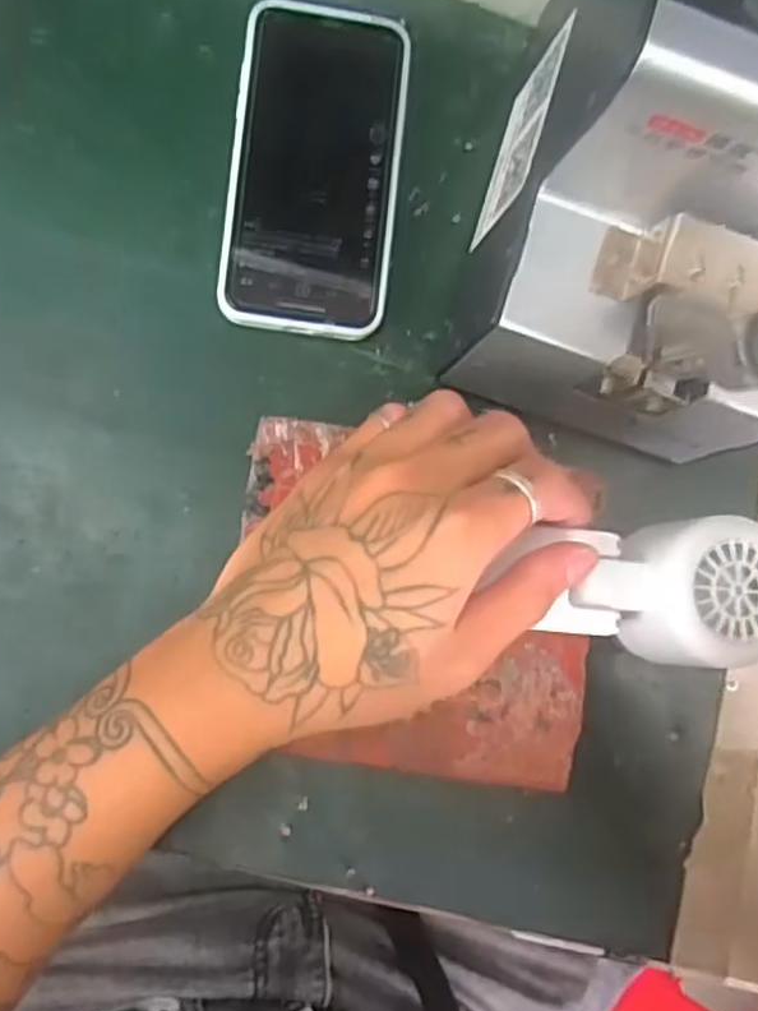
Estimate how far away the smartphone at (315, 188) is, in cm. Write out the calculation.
Opposite edges: (334, 7), (296, 332)
Real size parallel to the image plane ≈ 14.6 cm
Size in pixels = √((334 - 296)² + (332 - 7)²) = 327 px
Focal length ≈ 830 px
Depth = focal length × real size / size in pixels = 830 × 14.6 / 327 = 37.1 cm
